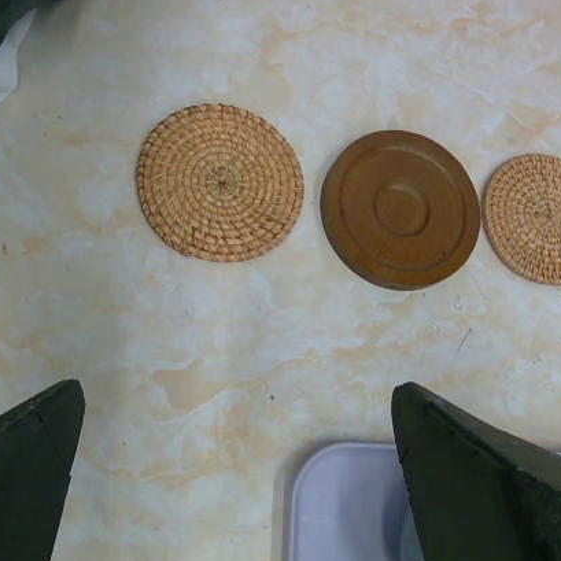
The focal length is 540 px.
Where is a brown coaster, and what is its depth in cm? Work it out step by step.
Position in the image: (399, 199)
Edge pixels: (343, 153), (457, 268)
Span in pixels = sqrt((457 - 343)^2 + (268 - 153)^2) = 162 px
Physical span: about 10.6 cm
Distance = focal length * physical span / span in pixels = 540 * 10.6 / 162 = 35.3 cm
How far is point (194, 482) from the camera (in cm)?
30.9
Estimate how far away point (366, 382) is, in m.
0.336
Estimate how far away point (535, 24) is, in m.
0.410
